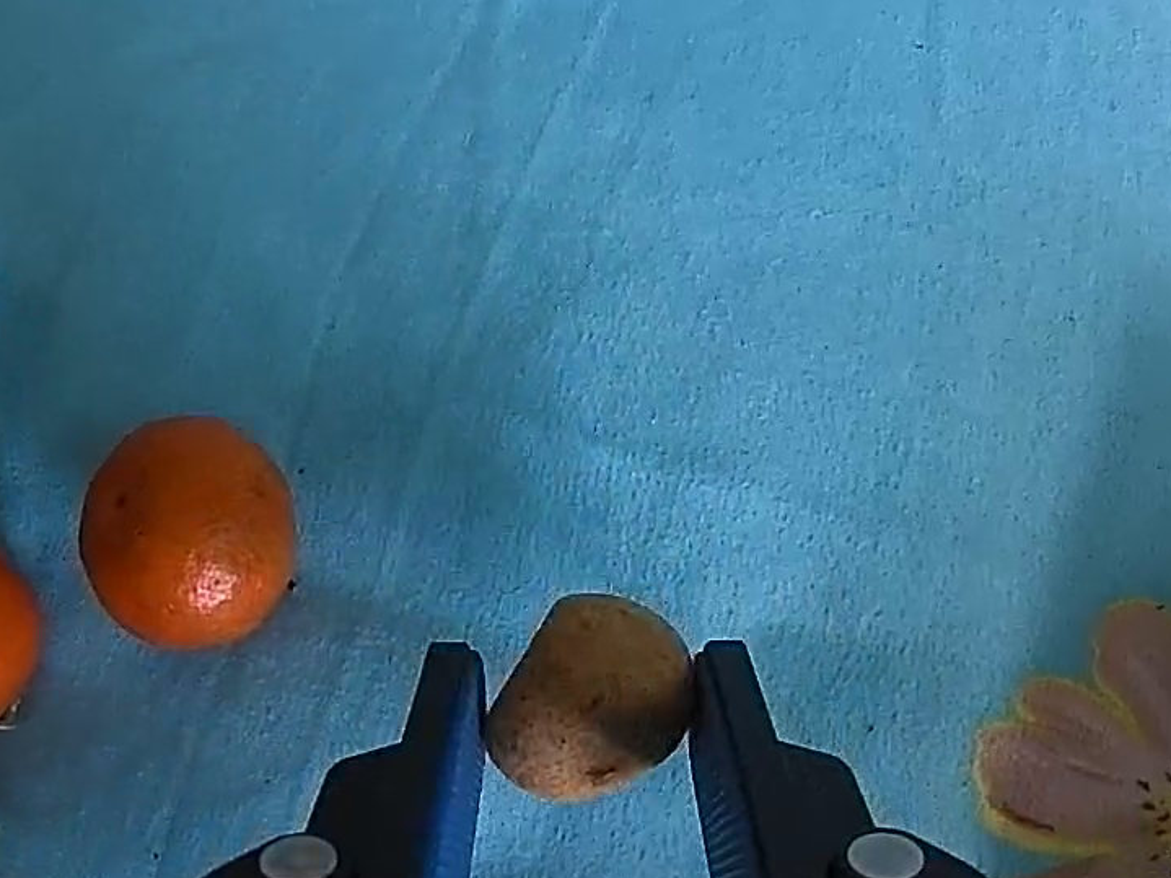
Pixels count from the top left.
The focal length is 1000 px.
Planning a pinch grasp on the small brownish fruit seen at (593, 704): how wide is it?

2.1 centimeters

Now find how far the orange seen at (186, 513) is from the blue cloth seen at (820, 219).

11.3 centimeters

